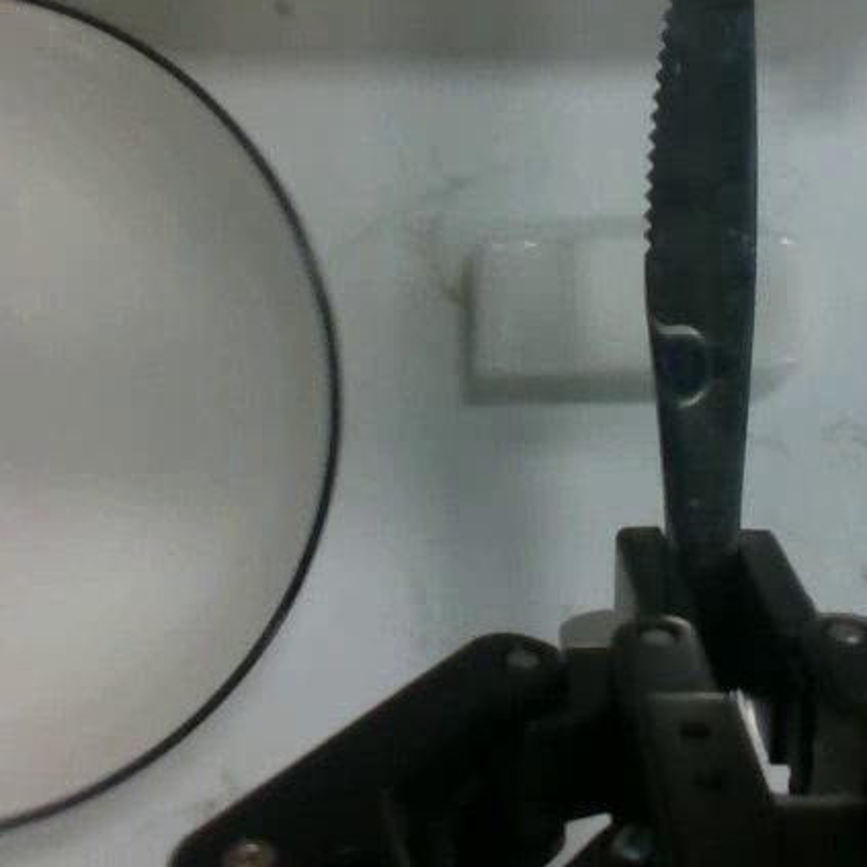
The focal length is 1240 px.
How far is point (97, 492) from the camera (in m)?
0.272
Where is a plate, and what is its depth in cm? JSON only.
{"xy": [44, 417], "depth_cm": 27.4}
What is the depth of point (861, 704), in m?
0.116
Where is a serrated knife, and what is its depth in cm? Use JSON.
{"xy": [708, 275], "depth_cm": 16.7}
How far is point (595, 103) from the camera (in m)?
0.282
